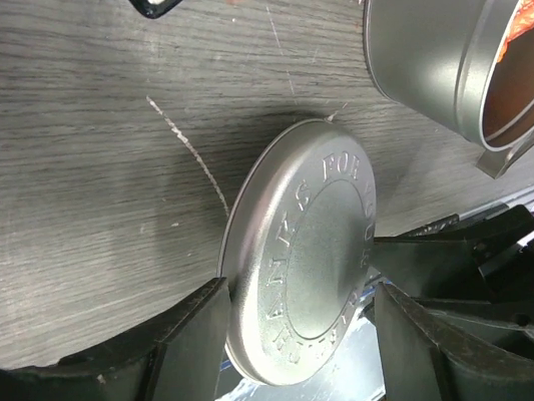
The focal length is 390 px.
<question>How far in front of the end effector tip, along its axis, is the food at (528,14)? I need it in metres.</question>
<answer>Approx. 0.109 m.</answer>
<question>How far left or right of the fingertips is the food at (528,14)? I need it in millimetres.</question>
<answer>Right: 102 mm.</answer>
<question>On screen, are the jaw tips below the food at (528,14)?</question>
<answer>Yes.</answer>
